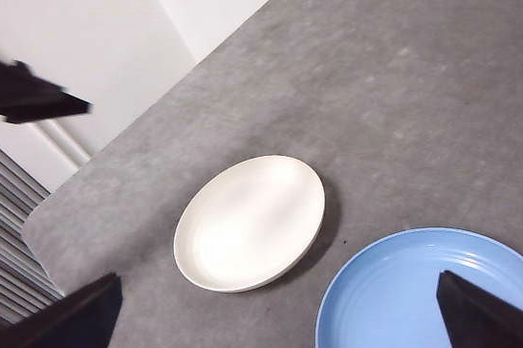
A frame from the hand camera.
Laterally, the white plate at x=249, y=226 lies away from the gripper tips by 0.038 m to the left.
The fingertips would draw level with the white plate at x=249, y=226 after a forward move of 0.376 m.
